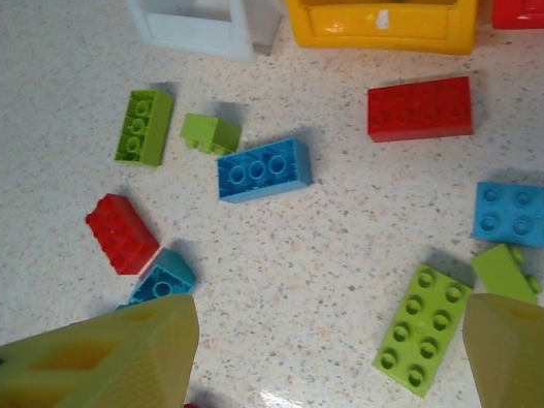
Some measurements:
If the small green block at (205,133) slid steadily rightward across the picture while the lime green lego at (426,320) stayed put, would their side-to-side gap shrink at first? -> Yes.
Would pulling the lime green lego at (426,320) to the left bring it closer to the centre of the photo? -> Yes.
